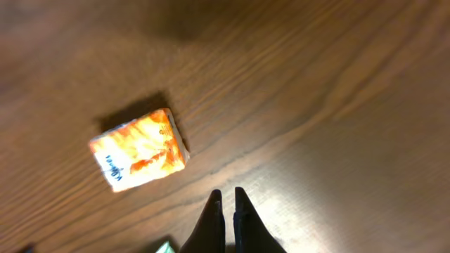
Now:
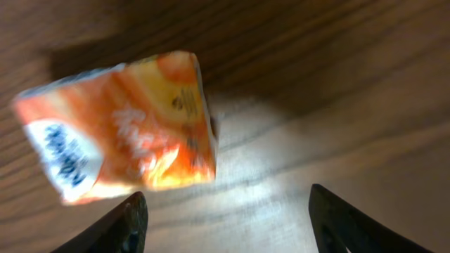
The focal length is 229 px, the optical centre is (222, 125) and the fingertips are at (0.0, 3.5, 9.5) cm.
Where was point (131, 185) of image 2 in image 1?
[145, 176]
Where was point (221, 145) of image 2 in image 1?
[192, 152]
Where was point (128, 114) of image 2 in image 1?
[140, 141]
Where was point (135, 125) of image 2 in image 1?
[144, 146]
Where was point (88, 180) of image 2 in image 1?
[124, 177]
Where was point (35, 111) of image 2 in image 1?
[98, 146]
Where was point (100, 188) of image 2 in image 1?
[130, 180]
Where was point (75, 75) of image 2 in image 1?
[114, 127]
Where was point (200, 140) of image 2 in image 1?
[176, 148]
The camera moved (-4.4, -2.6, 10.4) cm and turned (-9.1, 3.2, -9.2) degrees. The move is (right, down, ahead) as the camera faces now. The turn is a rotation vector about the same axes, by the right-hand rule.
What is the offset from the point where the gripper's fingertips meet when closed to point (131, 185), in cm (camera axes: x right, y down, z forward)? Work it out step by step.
In image 1: (145, 176)
Lens distortion: small
With the camera's turn undone = (145, 176) rotated by (9.1, -3.2, 9.2) degrees = (128, 126)
Shift in y = 126 - 185 = -59 px
Pixels from centre = 126 - 125 = 1 px
Depth = (focal length · move down - pixels from centre · move ahead) / shift = (229 · (-2.6) - 1 · 10.4) / (-59) = (-595.4 - 10.4) / (-59) = -605.8 / (-59) = 10.3 cm
Right of the camera = (x - centre x) · depth / focal length = (131 - 222) · 10.3 / 229 = -4.1 cm
Down from the camera = (y - centre y) · depth / focal length = (185 - 125) · 10.3 / 229 = 2.7 cm
From the fingertips = (right, down, depth) - fingertips = (-4.1, 2.7, 10.3) - (0.0, 3.5, 9.5) = (-4.1, -0.8, 0.8) cm
Between the fingers? maybe
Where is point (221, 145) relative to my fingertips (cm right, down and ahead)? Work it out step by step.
In image 1: (192, 152)
Lens distortion: small
With the camera's turn undone = (192, 152) rotated by (9.1, -3.2, 9.2) degrees = (178, 110)
Shift in x = 178 - 221 = -43 px
Pixels from centre = 178 - 222 = -44 px
Depth = (focal length · move right - pixels from centre · move ahead) / shift = (229 · (-4.4) - (-44) · 10.4) / (-43) = (-1007.6 - (-457.6)) / (-43) = -550 / (-43) = 12.8 cm
Right of the camera = (x - centre x) · depth / focal length = (221 - 222) · 12.8 / 229 = -0.1 cm
Down from the camera = (y - centre y) · depth / focal length = (145 - 125) · 12.8 / 229 = 1.1 cm
From the fingertips = (right, down, depth) - fingertips = (-0.1, 1.1, 12.8) - (0.0, 3.5, 9.5) = (-0.1, -2.4, 3.3) cm
Between the fingers? no
